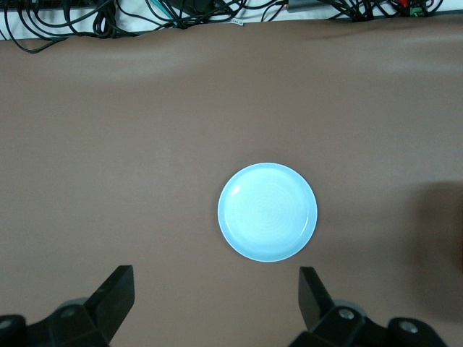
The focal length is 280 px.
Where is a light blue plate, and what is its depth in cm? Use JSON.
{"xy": [268, 204], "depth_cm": 54.0}
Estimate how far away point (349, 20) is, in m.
0.564
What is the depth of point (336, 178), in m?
0.540
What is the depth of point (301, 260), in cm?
53.4
